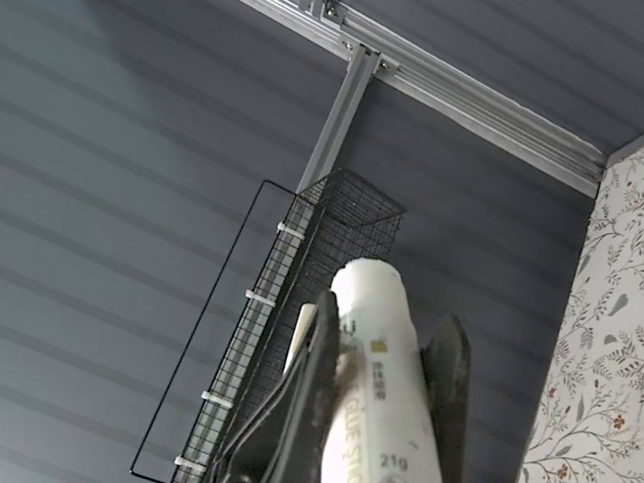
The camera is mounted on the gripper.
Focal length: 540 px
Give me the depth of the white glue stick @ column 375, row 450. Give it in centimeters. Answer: 9.9 cm
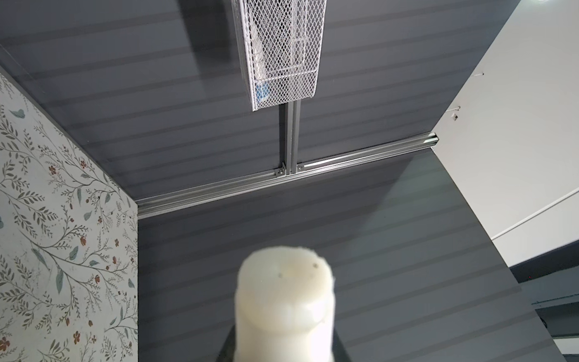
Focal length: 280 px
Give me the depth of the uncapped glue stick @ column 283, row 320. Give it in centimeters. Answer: 5.8 cm
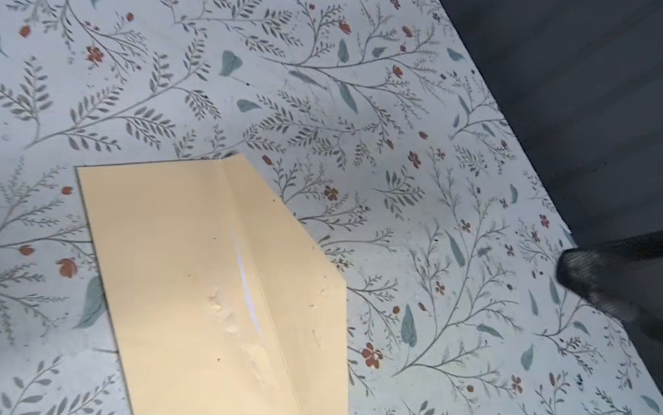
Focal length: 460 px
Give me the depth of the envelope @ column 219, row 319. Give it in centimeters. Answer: 28.4 cm
